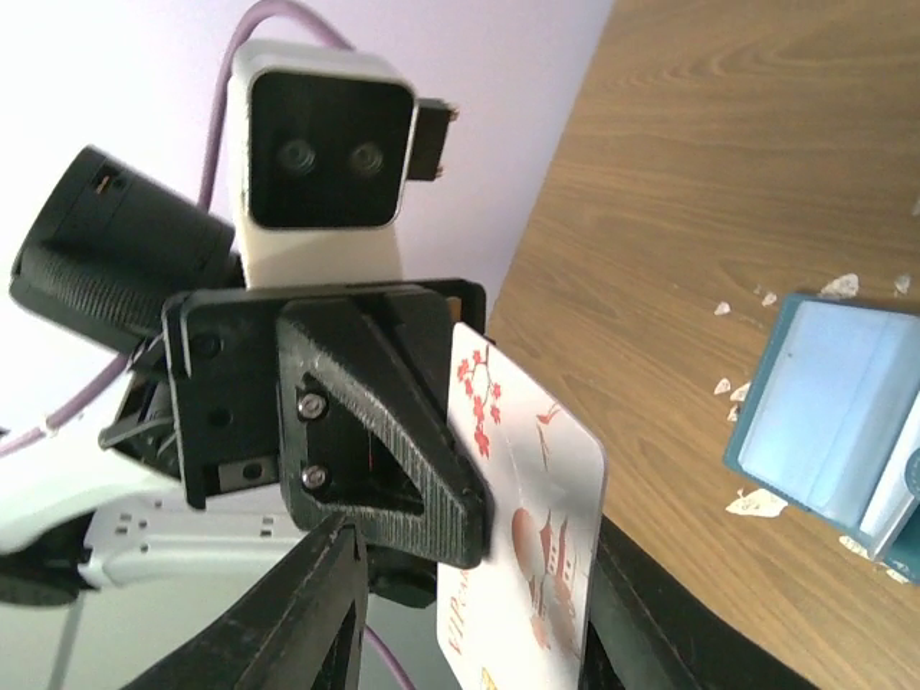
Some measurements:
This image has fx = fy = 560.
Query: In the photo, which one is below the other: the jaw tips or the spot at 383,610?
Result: the spot at 383,610
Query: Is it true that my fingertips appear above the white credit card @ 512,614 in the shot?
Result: yes
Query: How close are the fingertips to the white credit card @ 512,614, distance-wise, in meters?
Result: 0.017 meters
